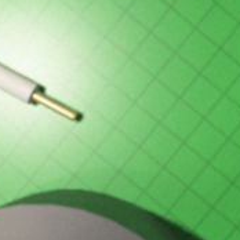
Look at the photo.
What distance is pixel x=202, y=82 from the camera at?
about 23.7 cm
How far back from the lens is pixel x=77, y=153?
about 24.3 cm
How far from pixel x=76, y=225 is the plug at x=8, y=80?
about 7.0 cm
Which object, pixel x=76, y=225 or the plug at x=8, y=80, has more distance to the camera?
the plug at x=8, y=80
